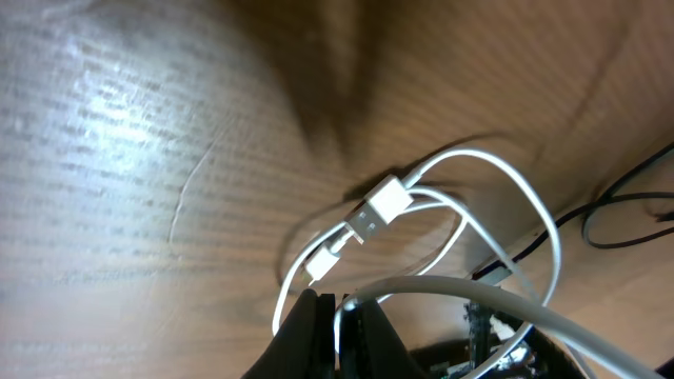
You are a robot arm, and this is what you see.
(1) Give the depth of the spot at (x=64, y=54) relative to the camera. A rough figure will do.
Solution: Roughly 65mm
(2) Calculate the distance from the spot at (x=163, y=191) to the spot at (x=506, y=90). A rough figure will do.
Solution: Roughly 116mm
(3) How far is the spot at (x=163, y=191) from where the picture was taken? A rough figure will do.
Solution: Roughly 98mm
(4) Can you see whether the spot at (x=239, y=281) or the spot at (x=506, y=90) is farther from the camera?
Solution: The spot at (x=239, y=281)
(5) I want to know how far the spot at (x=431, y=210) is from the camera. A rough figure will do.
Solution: Roughly 166mm
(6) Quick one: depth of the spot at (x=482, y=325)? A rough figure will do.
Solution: Roughly 205mm
